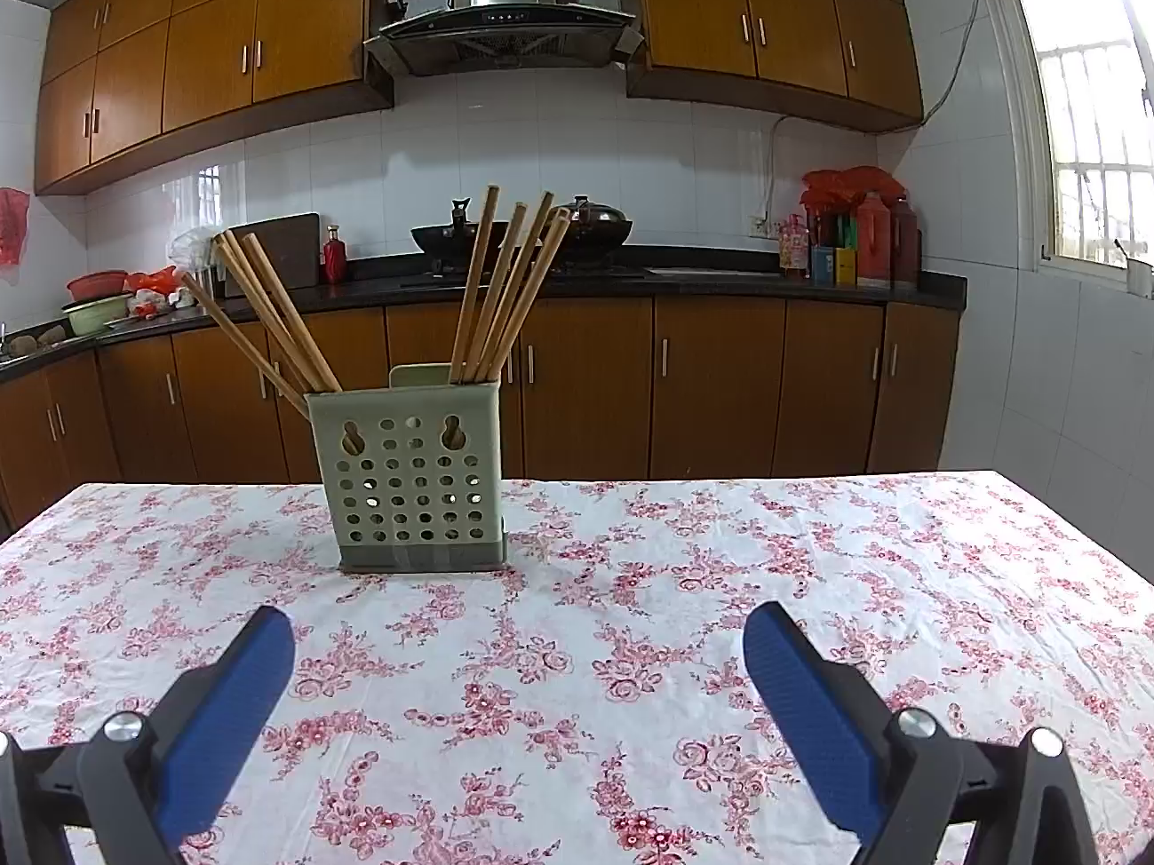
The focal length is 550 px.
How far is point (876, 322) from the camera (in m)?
1.408
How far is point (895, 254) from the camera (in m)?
1.508
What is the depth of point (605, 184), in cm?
180.2
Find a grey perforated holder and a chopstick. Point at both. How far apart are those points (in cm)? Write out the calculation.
Grey perforated holder: at (411, 460), depth ≈ 36.0 cm
Chopstick: at (288, 388), depth ≈ 35.0 cm
Difference in the image plane ≈ 10.0 cm
Depth difference = 36.0 - 35.0 = 1.0 cm
Total distance = sqrt(difference in the image plane^2 + depth difference^2) = sqrt(10.0^2 + 1.0^2) = 10.0 cm
